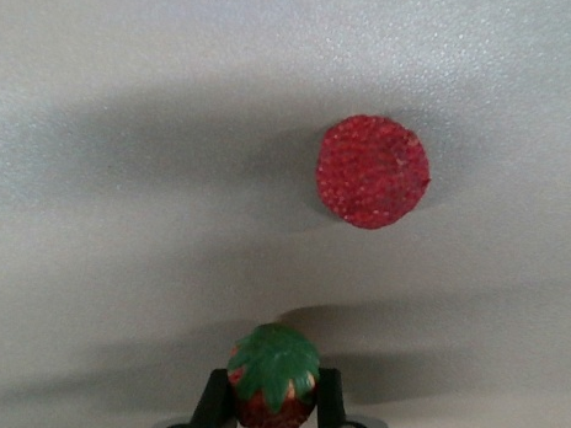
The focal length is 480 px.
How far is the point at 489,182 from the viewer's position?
13.9cm

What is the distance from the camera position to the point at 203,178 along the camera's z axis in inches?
5.78

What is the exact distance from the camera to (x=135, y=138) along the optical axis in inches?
5.74

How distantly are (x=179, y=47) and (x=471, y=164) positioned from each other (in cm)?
9.1

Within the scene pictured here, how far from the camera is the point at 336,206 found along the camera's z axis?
12.9cm

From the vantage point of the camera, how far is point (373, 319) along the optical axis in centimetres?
15.3

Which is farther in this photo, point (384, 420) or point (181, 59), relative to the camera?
point (384, 420)

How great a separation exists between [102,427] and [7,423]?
3.6 centimetres

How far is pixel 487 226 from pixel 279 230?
0.064 metres

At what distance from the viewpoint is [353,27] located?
0.132 m

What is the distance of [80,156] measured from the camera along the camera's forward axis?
0.149m

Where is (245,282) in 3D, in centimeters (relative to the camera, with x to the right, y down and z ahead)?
(-1.3, 2.2, 15.4)

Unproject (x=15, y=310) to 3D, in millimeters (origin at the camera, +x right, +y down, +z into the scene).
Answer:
(-92, 33, 164)

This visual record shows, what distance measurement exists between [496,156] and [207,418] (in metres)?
0.110

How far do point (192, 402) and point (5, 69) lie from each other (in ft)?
0.402

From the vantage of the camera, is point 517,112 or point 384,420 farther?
point 384,420

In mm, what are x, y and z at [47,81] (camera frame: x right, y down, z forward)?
(-70, -39, 144)

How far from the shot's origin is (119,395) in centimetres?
16.9

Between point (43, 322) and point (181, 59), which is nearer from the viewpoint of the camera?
point (181, 59)

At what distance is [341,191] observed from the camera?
126mm

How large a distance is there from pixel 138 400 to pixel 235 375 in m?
0.049
